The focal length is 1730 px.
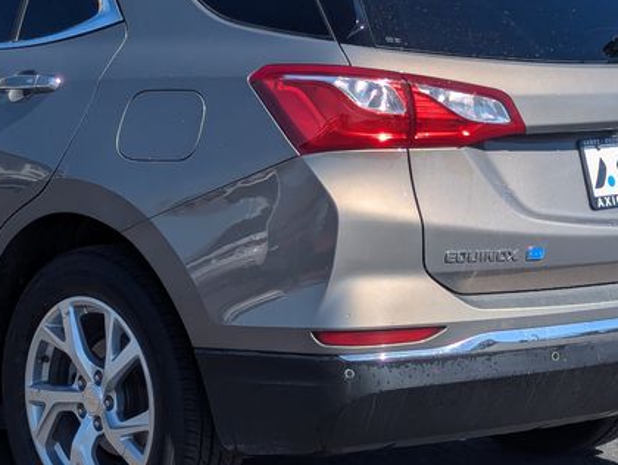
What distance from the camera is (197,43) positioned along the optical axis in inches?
173

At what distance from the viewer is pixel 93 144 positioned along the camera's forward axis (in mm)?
4476

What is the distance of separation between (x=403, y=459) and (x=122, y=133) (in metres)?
1.86

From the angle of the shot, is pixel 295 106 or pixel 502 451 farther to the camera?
pixel 502 451

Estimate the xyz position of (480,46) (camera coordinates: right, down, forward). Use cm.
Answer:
(42, -46, 428)

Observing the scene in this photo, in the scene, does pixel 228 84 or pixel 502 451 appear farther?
pixel 502 451

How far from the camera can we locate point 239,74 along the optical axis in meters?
4.24

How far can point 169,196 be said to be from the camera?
4283 mm

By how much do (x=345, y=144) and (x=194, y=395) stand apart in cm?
76

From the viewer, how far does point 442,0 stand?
4.32 m

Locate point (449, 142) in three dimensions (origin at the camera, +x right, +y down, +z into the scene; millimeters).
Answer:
(335, -217, 4159)

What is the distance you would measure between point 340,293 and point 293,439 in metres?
0.39

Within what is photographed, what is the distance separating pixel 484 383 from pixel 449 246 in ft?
1.14

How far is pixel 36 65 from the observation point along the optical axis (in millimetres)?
4747

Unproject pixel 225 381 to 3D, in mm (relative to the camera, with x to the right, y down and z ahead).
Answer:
(-202, 361, 4215)

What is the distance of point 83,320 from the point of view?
15.1 feet

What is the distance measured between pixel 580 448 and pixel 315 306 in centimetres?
198

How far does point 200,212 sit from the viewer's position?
13.9ft

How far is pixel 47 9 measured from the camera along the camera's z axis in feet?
16.0

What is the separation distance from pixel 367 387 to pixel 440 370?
0.64 feet
